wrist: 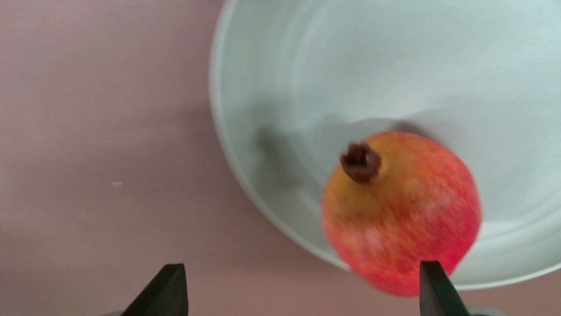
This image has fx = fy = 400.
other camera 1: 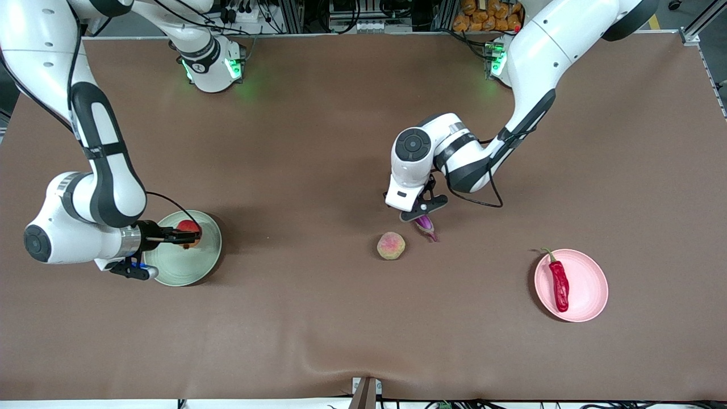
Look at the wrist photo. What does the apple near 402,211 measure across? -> 7.2 cm.
